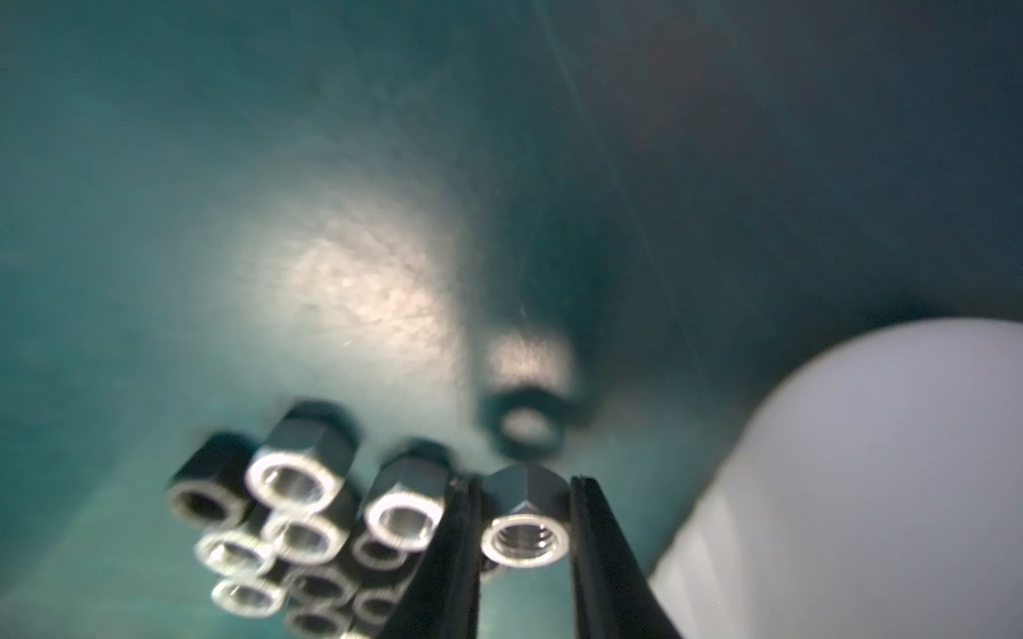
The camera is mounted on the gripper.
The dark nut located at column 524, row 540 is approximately 1.9 centimeters in width.
